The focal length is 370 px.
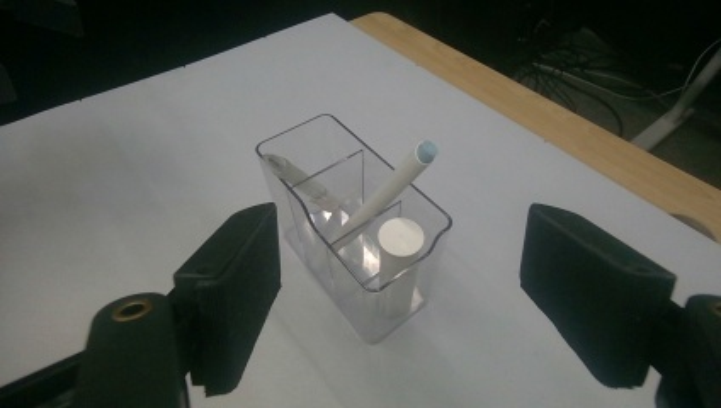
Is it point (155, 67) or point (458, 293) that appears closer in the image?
point (458, 293)

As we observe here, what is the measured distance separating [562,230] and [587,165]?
352mm

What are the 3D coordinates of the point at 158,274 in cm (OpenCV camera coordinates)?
(-16.4, 5.8, 30.0)

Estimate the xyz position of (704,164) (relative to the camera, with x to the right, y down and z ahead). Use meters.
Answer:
(1.254, -0.145, 1.337)

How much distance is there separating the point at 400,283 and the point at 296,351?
0.104m

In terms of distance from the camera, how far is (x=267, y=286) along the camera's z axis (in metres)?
0.087

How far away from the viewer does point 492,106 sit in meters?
0.466

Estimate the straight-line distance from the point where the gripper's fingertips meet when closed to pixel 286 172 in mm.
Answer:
120

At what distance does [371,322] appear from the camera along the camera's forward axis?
0.763 feet

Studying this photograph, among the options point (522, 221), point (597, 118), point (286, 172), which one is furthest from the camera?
point (597, 118)

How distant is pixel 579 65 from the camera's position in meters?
1.750

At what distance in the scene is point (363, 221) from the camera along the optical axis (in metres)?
0.237

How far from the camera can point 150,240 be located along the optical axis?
0.321 m

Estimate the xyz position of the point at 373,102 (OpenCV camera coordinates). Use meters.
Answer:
(0.015, -0.122, 0.447)

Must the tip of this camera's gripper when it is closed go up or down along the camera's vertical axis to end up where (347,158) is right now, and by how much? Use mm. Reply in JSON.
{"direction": "up", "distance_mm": 37}

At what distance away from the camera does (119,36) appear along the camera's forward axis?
480mm

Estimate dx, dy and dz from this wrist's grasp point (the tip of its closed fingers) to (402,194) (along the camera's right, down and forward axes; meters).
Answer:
(0.017, -0.012, 0.120)

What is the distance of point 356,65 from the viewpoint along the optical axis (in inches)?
19.68

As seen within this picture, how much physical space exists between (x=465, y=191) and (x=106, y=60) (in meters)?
0.484

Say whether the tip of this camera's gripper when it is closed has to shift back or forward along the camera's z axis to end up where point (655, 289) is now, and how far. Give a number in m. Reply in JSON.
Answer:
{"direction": "back", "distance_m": 0.048}

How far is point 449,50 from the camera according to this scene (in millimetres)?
560

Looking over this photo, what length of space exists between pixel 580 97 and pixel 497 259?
5.350ft

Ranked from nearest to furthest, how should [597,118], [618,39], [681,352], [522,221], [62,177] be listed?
[681,352], [522,221], [62,177], [597,118], [618,39]

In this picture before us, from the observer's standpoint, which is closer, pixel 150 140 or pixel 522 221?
pixel 522 221

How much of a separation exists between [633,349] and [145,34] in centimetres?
61.1

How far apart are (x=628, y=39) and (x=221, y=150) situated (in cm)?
188.5
